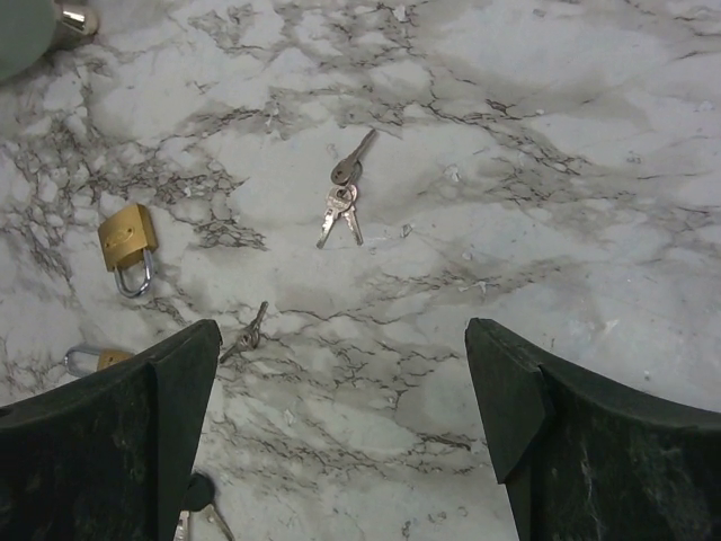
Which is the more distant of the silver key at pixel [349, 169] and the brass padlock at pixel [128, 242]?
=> The brass padlock
